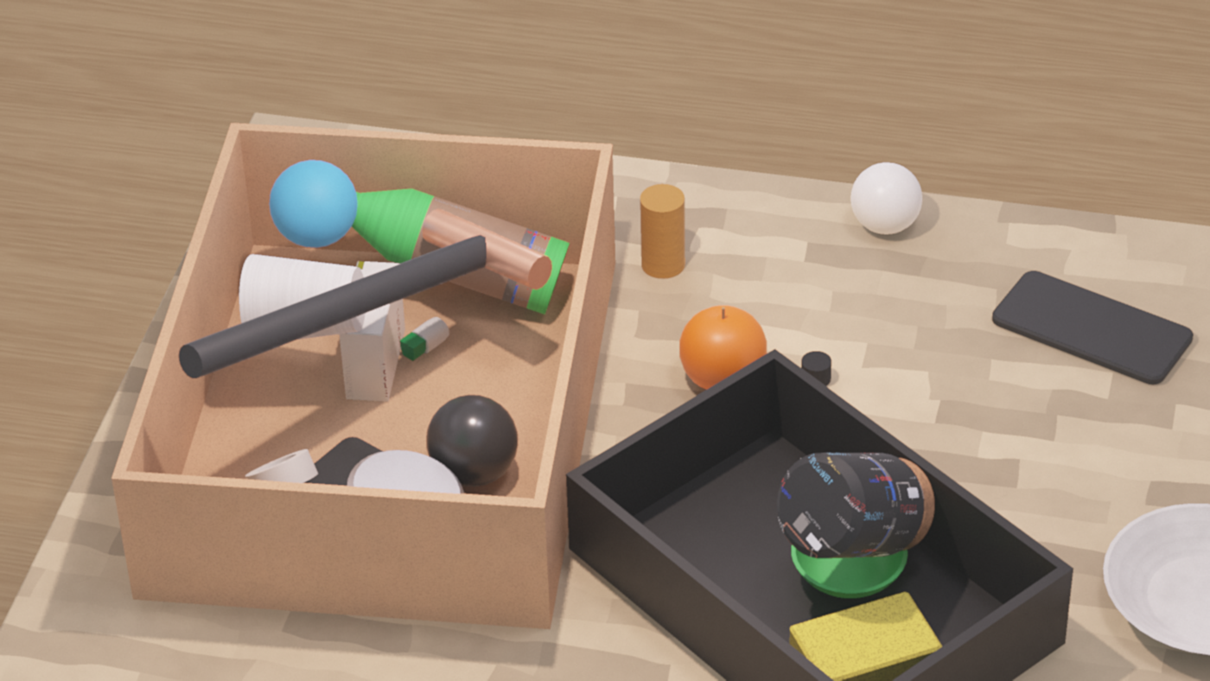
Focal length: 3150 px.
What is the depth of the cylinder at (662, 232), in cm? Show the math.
Physical size ≈ 7.6 cm
Endpoints: (662, 184), (662, 278)
Size in the image = 278 − 184 = 94 px
Depth = focal length × physical size ÷ size in the image = 3150 × 7.6 ÷ 94 = 254.7 cm
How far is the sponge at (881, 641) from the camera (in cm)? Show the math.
Physical size ≈ 8.6 cm
Endpoints: (812, 662), (929, 627)
Size in the image = √((929 − 812)² + (662 − 627)²) = 122 px
Depth = focal length × physical size ÷ size in the image = 3150 × 8.6 ÷ 122 = 222.0 cm
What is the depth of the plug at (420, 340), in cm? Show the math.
Physical size ≈ 4.1 cm
Endpoints: (403, 353), (445, 323)
Size in the image = √((445 − 403)² + (353 − 323)²) = 52 px
Depth = focal length × physical size ÷ size in the image = 3150 × 4.1 ÷ 52 = 248.4 cm
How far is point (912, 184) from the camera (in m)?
2.496
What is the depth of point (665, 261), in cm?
247.9
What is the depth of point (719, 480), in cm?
231.5
